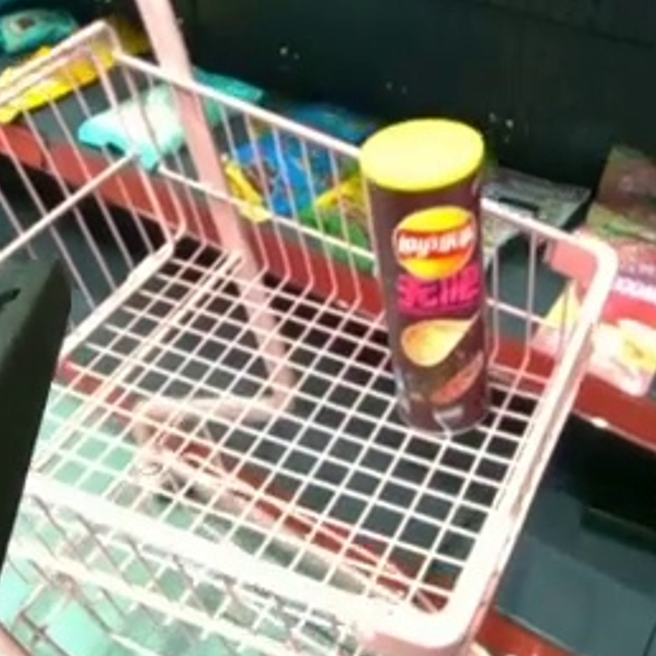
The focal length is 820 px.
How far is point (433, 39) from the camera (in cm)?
94.2
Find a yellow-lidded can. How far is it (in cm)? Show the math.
Pixel: (423, 153)
Endpoints: (380, 276), (484, 273)
Apparent size = √((484 - 380)² + (276 - 273)²) = 104 px
True size ≈ 6.2 cm
Distance from the camera = focal length · true size / apparent size = 820 · 6.2 / 104 = 48.9 cm
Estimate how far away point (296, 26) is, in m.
1.04
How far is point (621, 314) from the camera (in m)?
0.75
